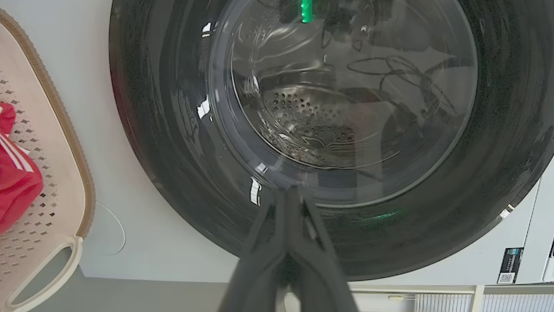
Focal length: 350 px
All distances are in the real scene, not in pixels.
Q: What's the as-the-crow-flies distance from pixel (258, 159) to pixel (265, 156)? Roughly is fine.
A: ~10 mm
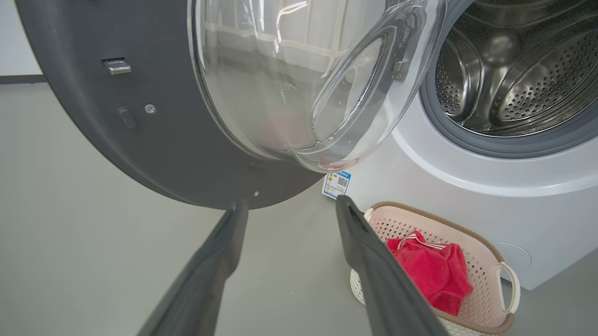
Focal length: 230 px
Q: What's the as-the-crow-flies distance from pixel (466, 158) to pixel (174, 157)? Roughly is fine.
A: ~507 mm
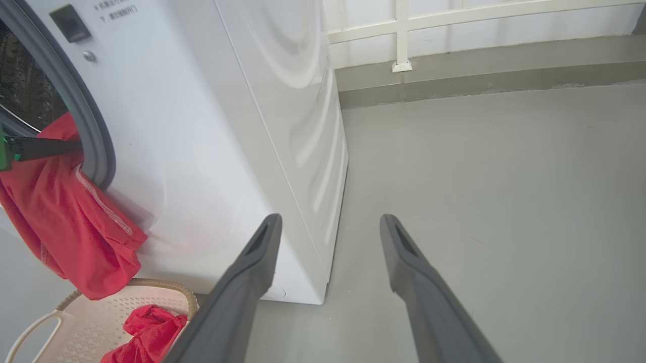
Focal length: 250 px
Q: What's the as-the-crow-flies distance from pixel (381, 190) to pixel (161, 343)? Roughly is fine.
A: ~484 mm
